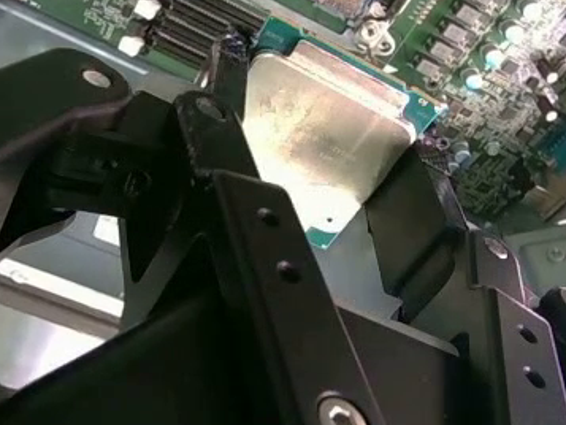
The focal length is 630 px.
Seen from the camera, the spot at pixel <148, 18> lies at a depth of 269 millimeters.
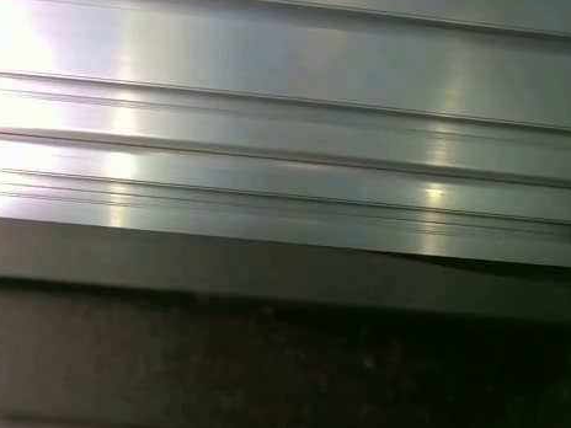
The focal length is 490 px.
Seen from the camera, the spot at pixel <90, 49> lies at a depth of 198 millimeters.
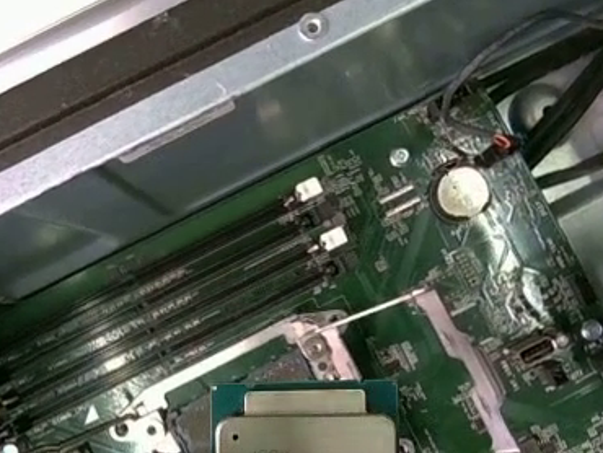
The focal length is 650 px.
Seen from the camera, the spot at pixel <576, 390> lies at a depth of 255 millimeters.
